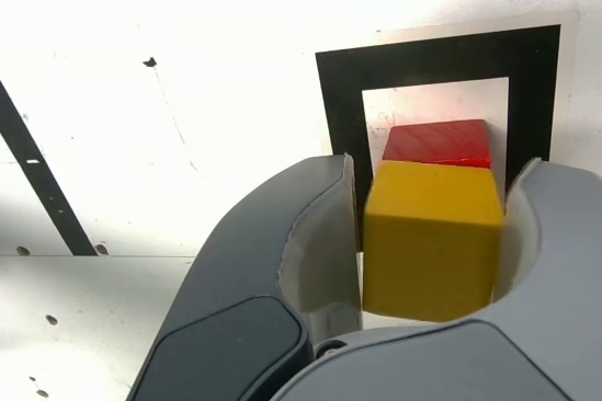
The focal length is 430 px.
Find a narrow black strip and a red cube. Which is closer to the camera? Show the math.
Narrow black strip: at (38, 176), depth ≈ 25.1 cm
Red cube: at (438, 141), depth ≈ 17.2 cm
Depths: 17.2 < 25.1
Closer to the camera: red cube
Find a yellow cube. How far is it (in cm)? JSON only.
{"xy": [433, 254], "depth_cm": 12.1}
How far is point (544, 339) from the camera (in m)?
0.061
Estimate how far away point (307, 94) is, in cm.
19.5
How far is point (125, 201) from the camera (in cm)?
24.8
